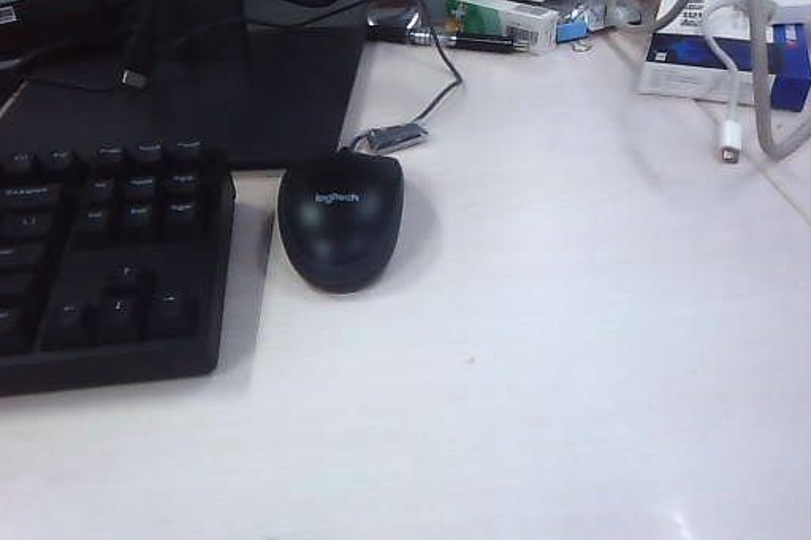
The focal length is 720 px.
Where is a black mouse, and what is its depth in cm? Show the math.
Position in the image: (342, 216)
Endpoints: (278, 216), (399, 226)
Size in the image = √((399 - 278)² + (226 - 216)²) = 121 px
Real size ≈ 5.7 cm
Depth = focal length × real size / size in the image = 720 × 5.7 / 121 = 33.9 cm
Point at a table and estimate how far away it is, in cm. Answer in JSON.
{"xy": [547, 407], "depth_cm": 27.0}
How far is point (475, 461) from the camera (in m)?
0.252
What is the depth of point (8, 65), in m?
0.554
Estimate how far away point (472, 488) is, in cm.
24.4
